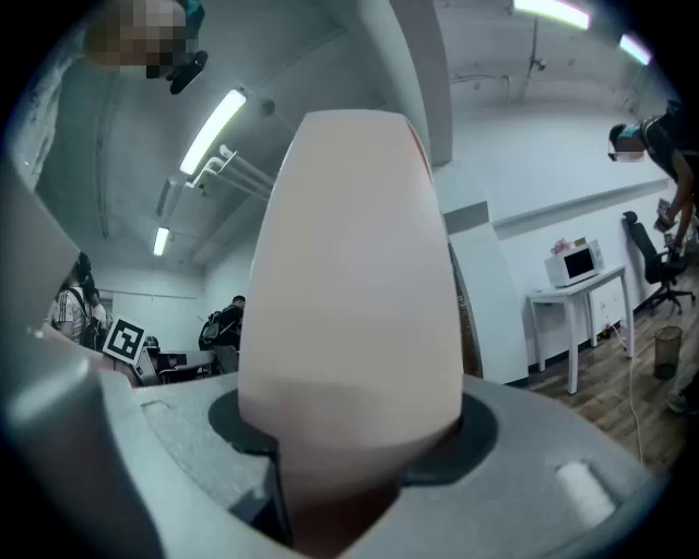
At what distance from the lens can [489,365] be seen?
3.491 feet

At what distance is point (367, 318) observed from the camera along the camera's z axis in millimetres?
60

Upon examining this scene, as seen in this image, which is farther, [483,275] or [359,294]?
[483,275]

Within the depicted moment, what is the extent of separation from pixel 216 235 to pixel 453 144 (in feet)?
15.187

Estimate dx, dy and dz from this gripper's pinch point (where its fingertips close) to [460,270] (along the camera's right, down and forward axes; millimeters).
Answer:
(975, -133, 1185)

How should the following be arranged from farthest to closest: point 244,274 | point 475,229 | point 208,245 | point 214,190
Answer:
point 208,245 → point 244,274 → point 214,190 → point 475,229

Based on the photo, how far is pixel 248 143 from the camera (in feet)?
5.202

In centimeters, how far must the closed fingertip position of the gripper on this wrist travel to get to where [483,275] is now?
158.0

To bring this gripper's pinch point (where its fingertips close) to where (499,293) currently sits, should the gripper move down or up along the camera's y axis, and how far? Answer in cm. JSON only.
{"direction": "down", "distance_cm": 6.4}

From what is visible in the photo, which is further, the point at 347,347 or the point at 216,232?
the point at 216,232

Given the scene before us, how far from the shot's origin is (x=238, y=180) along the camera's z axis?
1.897 meters

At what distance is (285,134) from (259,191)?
3.072 feet

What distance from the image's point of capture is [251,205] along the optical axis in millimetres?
2658

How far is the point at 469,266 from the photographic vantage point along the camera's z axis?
1.256 m

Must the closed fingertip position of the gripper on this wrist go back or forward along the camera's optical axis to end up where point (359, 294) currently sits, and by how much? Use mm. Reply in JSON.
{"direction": "back", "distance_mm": 44}

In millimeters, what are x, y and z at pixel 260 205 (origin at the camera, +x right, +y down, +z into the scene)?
(-1668, -1373, 2712)

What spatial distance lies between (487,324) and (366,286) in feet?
5.289

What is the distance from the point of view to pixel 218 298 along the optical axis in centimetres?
339.7

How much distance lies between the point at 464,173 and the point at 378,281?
1.812m

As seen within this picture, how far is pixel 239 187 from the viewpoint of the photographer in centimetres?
179.4

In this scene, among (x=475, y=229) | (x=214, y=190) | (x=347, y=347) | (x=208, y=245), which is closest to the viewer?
(x=347, y=347)

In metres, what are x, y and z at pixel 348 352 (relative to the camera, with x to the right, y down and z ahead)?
(0.000, 0.026, 0.057)

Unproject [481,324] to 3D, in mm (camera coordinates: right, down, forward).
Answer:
(1105, 384, 1153)

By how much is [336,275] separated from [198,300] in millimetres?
5832

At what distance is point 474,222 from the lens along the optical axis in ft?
4.054

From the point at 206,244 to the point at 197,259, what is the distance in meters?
1.045

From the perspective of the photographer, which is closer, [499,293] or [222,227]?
[499,293]
